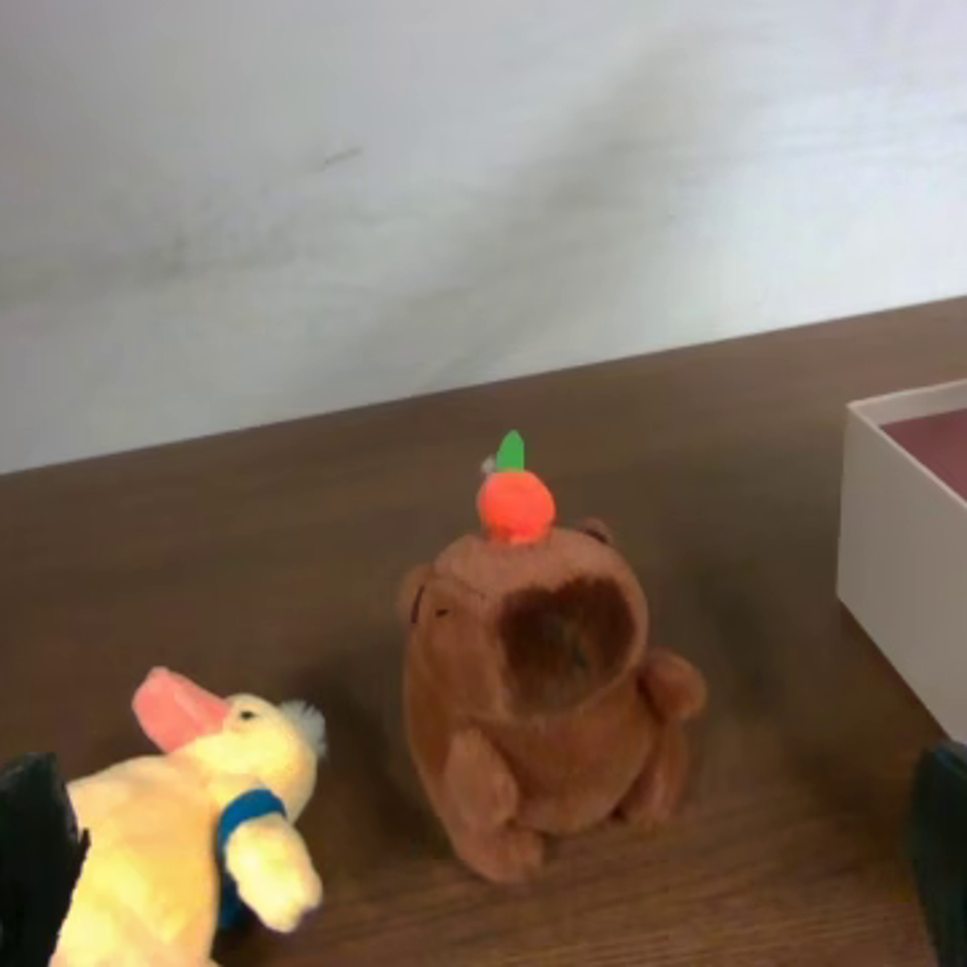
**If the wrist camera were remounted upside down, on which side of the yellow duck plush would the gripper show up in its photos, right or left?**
left

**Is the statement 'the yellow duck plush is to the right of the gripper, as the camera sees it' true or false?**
false

